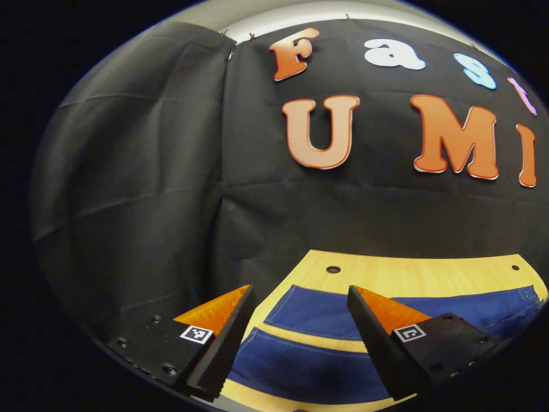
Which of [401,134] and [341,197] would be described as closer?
[401,134]

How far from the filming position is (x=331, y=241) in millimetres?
681

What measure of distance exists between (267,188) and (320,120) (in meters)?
0.35

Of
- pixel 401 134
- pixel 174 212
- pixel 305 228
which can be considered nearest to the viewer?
pixel 401 134

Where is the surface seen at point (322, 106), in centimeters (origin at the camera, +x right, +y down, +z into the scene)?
(14.8, -38.0, 51.1)

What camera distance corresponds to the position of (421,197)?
461mm

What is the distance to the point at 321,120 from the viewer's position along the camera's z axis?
1.764ft

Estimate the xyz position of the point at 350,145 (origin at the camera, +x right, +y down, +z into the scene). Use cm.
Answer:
(23.6, -22.1, 51.5)

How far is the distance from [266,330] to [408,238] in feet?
1.92

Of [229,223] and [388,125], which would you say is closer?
[388,125]

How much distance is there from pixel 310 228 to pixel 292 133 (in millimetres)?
412

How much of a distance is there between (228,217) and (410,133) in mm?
800

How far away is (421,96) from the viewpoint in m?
0.33

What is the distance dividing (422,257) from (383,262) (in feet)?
0.65

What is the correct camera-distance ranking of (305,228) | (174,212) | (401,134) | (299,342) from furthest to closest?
(305,228), (174,212), (401,134), (299,342)

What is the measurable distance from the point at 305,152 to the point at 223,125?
0.40 metres

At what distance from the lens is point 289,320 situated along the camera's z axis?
32.4 centimetres

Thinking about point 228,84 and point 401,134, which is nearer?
point 401,134

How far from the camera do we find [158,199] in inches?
20.37

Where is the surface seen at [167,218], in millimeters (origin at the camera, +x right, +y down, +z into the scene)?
(-365, 44, 542)

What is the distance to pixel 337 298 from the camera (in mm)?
384

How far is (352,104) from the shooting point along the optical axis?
45.0cm

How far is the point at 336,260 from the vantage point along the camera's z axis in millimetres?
602
